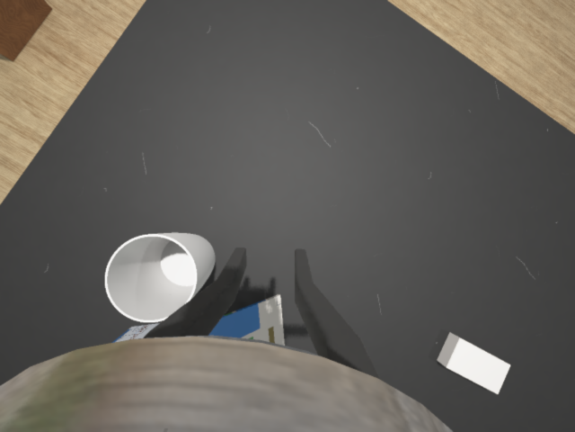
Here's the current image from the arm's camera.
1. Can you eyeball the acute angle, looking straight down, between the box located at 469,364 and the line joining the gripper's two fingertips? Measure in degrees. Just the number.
27
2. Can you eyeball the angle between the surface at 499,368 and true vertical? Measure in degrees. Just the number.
90
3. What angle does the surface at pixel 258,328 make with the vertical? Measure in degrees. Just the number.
50
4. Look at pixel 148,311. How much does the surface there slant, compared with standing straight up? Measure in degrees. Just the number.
0
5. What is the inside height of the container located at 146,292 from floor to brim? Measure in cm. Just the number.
9.5
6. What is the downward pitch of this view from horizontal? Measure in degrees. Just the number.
84
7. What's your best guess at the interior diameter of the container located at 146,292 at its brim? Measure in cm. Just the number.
6.6
